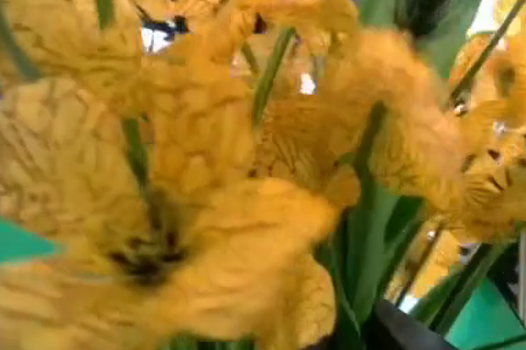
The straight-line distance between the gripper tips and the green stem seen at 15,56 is 8.4 cm.
